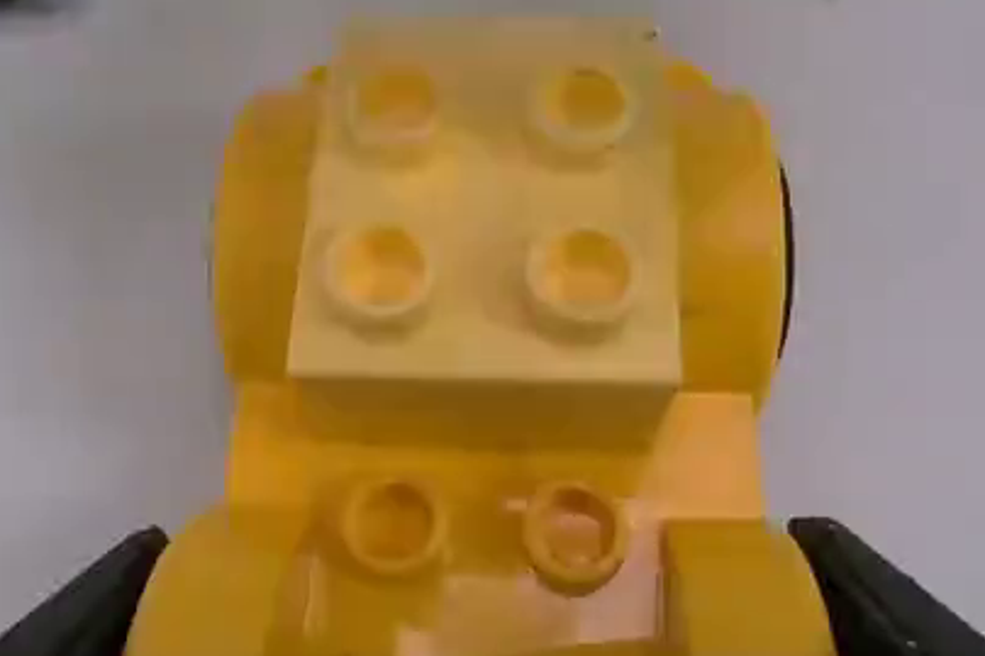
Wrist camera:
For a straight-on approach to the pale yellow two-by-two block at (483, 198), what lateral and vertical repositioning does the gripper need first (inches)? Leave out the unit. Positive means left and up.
[0.0, 1.5]
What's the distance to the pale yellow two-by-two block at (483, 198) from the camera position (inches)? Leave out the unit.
3.2
